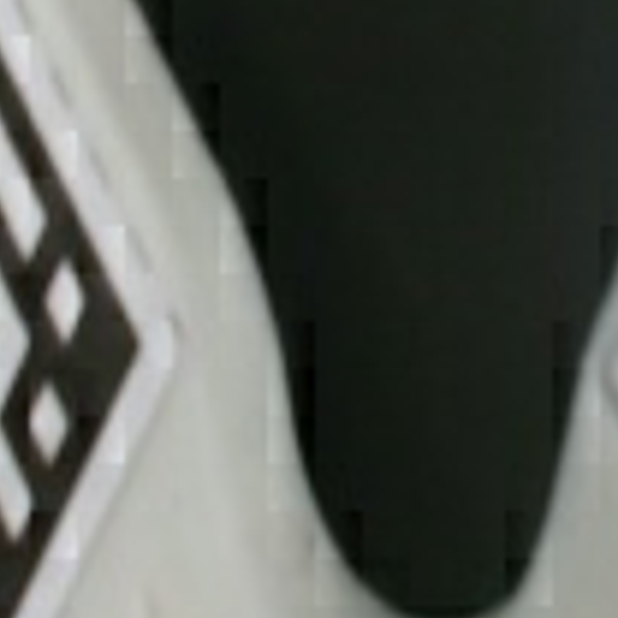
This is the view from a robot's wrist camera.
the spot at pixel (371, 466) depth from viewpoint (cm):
11.4
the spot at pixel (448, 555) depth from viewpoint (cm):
11.2
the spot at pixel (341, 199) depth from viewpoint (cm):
12.0
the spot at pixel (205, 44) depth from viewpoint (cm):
12.3
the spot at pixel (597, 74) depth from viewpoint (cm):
11.6
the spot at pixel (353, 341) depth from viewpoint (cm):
11.7
